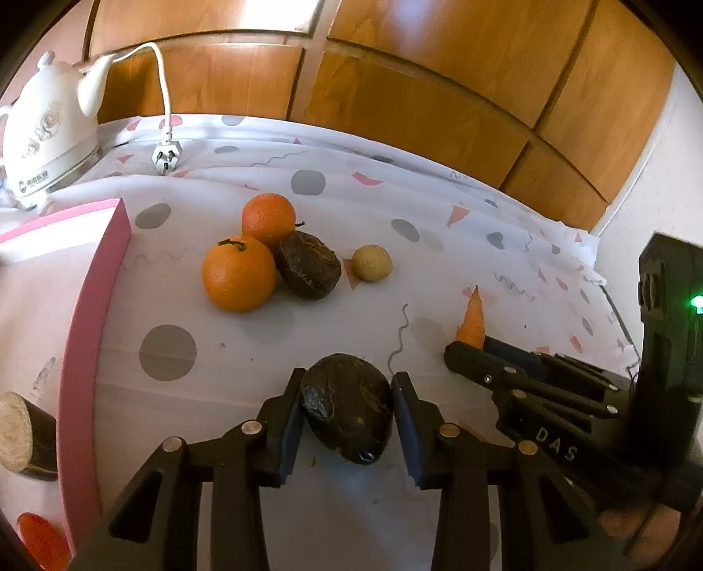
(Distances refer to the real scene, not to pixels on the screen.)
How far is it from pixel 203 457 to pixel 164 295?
98mm

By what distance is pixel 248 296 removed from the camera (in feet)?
0.41

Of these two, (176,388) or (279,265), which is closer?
(176,388)

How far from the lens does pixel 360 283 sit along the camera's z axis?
181mm

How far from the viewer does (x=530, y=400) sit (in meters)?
0.09

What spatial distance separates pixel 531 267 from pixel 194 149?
45.1 centimetres

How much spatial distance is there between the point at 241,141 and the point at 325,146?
111 mm

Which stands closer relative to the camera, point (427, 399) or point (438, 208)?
point (427, 399)

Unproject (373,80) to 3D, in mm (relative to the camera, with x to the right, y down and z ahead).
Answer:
(33, -304, 269)

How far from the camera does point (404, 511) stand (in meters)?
0.09

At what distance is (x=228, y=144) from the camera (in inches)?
10.49

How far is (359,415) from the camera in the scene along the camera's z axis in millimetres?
92

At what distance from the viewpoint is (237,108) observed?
274 millimetres

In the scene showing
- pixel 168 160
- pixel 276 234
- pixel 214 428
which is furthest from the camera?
pixel 168 160

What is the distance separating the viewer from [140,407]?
0.282 feet

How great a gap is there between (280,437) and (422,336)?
4.65 inches

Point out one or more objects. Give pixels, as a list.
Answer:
- wooden panels [409,53]

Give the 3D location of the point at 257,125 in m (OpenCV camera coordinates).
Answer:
(-0.116, -0.229, 0.272)
